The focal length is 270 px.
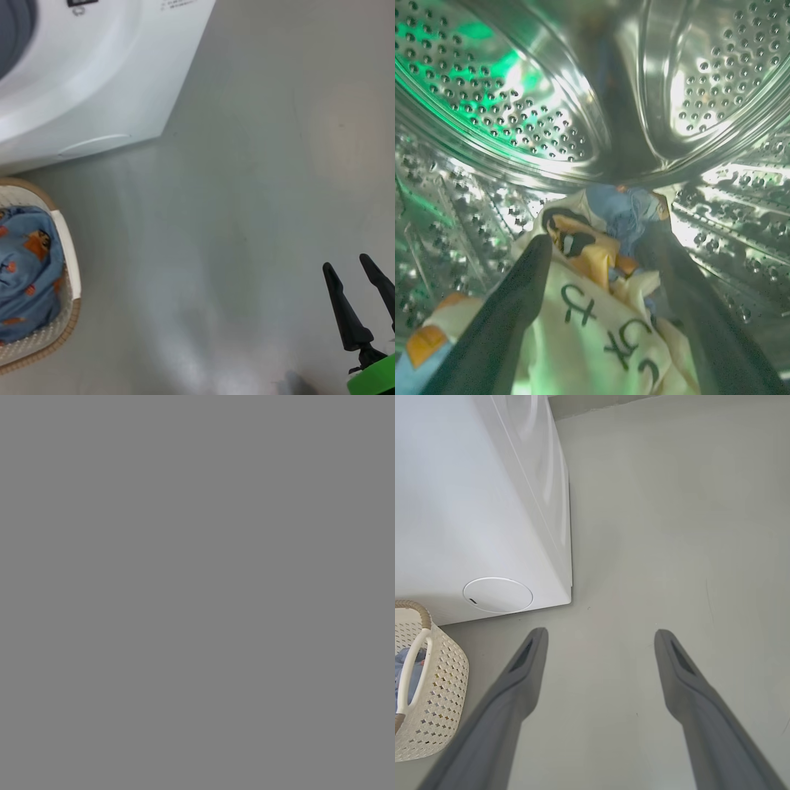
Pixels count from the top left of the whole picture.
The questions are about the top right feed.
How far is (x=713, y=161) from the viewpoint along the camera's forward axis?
0.311 m

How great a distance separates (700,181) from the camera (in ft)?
1.053

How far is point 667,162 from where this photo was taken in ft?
1.110

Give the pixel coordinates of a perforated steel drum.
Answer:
[755, 181]

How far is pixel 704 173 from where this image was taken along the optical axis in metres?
0.320
